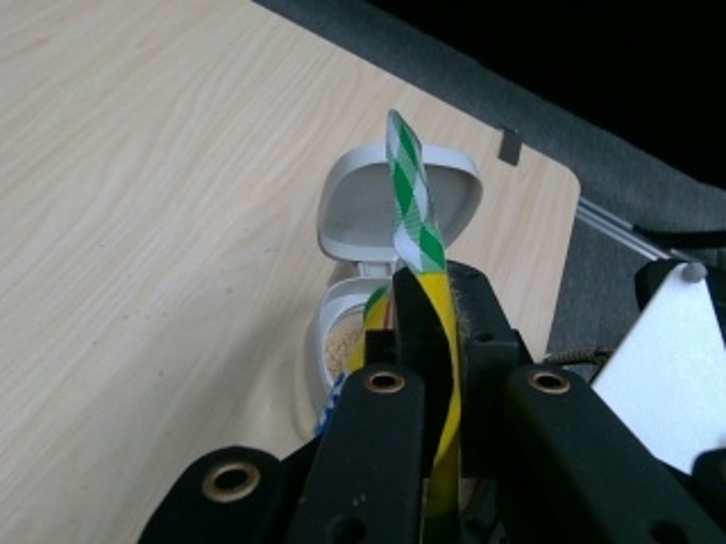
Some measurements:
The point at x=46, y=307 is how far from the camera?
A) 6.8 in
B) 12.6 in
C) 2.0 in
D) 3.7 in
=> B) 12.6 in
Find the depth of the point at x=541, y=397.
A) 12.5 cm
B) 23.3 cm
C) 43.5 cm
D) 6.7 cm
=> D) 6.7 cm
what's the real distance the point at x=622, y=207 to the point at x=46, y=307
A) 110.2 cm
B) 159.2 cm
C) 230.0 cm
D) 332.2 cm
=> B) 159.2 cm
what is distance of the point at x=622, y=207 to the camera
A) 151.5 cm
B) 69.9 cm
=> A) 151.5 cm
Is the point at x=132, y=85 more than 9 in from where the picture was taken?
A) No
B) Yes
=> B) Yes
